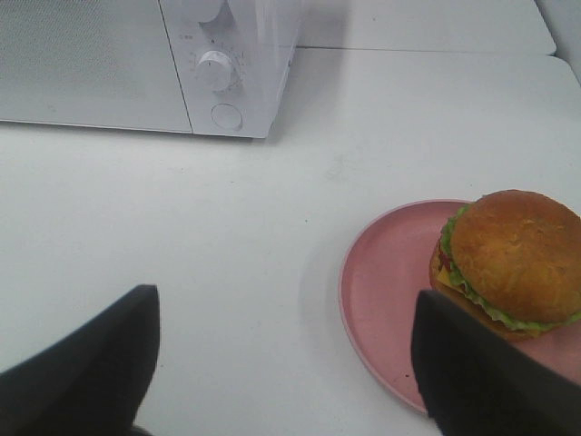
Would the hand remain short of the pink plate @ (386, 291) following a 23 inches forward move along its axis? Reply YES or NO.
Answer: NO
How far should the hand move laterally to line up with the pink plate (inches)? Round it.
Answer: 3 inches to the right
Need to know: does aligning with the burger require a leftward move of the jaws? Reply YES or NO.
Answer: NO
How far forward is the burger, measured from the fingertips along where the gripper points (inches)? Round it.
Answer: 7 inches
